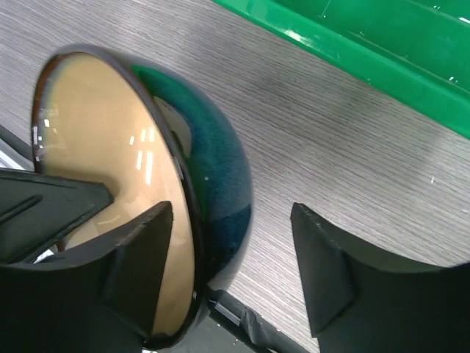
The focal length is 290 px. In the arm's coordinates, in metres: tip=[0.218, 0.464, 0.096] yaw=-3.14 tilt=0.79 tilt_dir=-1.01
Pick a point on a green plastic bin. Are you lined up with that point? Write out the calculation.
Green plastic bin: pixel (352, 44)
Spot straight below the gripper: (281, 179)
Error right in the picture ≈ 0.051 m
Error up in the picture ≈ 0.078 m
Picture right, in the arm's axes = (cos(yaw), sin(yaw)) = (cos(-3.14), sin(-3.14)) = (-1.000, -0.002)
Picture up, in the arm's axes = (-sin(yaw), cos(yaw)) = (0.002, -1.000)
Move = error right × picture right + error up × picture up = 0.051 × (-1.000, -0.002) + 0.078 × (0.002, -1.000) = (-0.051, -0.078) m
Goal = tip + move = (0.218, 0.464) + (-0.051, -0.078) = (0.167, 0.386) m
Length of the move = √((-0.051)² + (-0.078)²) = 0.093 m
Lined up (within 0.02 m)? 0.093 ≥ 0.02, so no
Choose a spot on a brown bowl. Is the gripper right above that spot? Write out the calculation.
Brown bowl: pixel (95, 140)
Spot straight below the gripper: (281, 179)
Error right in the picture ≈ -0.066 m
Error up in the picture ≈ 0.035 m
Picture right, in the arm's axes = (cos(yaw), sin(yaw)) = (cos(-3.14), sin(-3.14)) = (-1.000, -0.002)
Picture up, in the arm's axes = (-sin(yaw), cos(yaw)) = (0.002, -1.000)
Move = error right × picture right + error up × picture up = -0.066 × (-1.000, -0.002) + 0.035 × (0.002, -1.000) = (0.066, -0.035) m
Goal = tip + move = (0.218, 0.464) + (0.066, -0.035) = (0.284, 0.429) m
Length of the move = √(0.066² + (-0.035)²) = 0.075 m
Lined up (within 0.02 m)? 0.075 ≥ 0.02, so no
